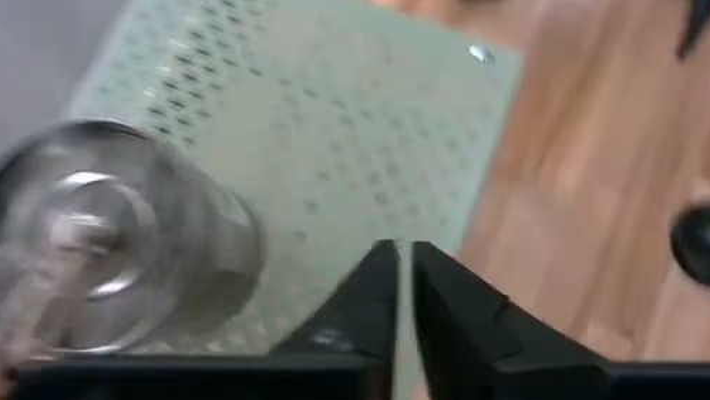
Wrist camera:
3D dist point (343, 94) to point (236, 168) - 2.7 inches
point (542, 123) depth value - 15.1 inches
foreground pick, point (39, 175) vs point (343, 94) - point (39, 175)
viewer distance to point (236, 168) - 9.4 inches
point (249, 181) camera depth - 9.4 inches
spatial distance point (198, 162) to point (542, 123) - 11.1 inches
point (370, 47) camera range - 9.9 inches
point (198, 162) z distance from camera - 9.5 inches
